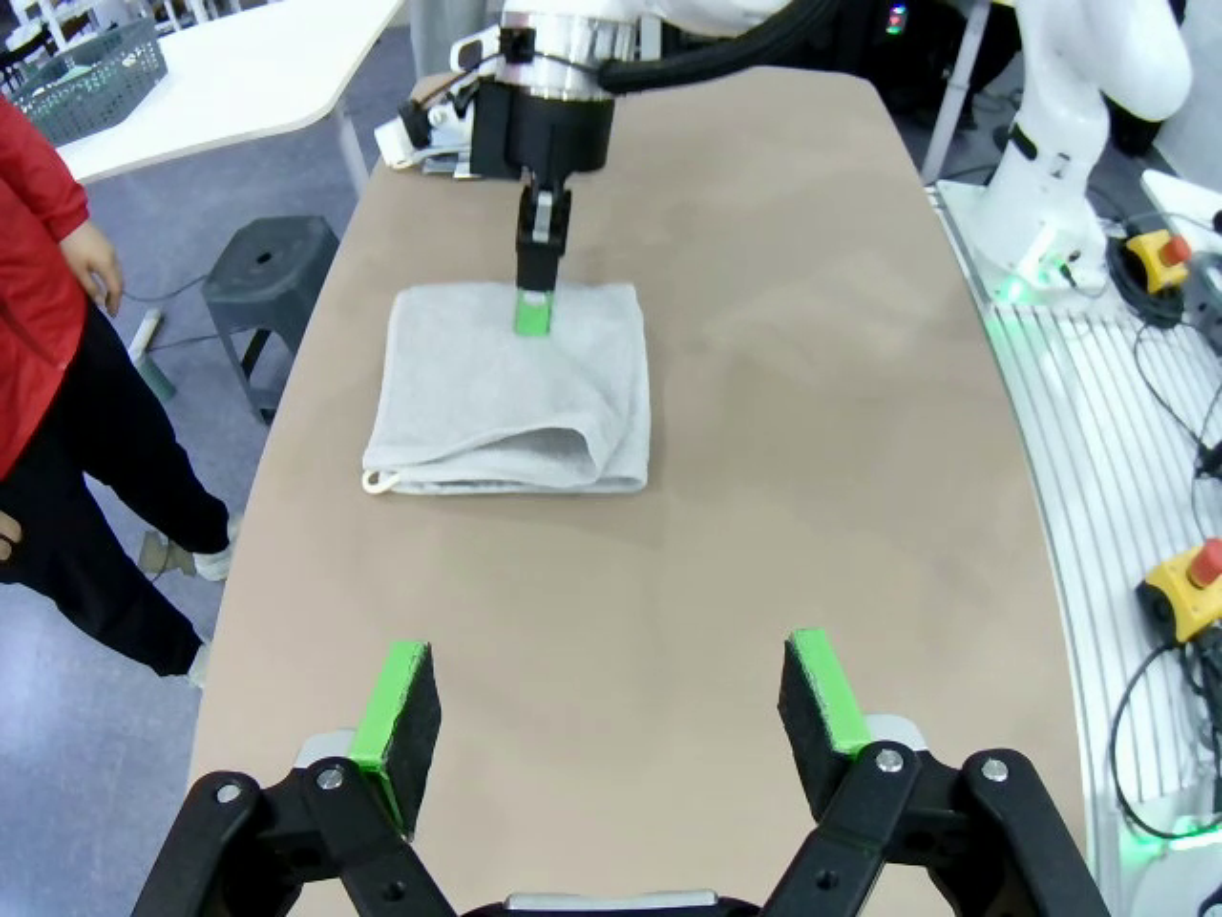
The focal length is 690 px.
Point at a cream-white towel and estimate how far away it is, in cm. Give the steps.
Pixel: (518, 392)
Edge pixels: (380, 388), (648, 388)
Span in pixels = 648 - 380 = 268 px
Actual span ≈ 19.9 cm
Distance from the camera = focal length · actual span / span in pixels = 690 · 19.9 / 268 = 51.2 cm
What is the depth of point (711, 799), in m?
0.368
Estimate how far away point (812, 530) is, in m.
0.453
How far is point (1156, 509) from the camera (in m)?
0.601
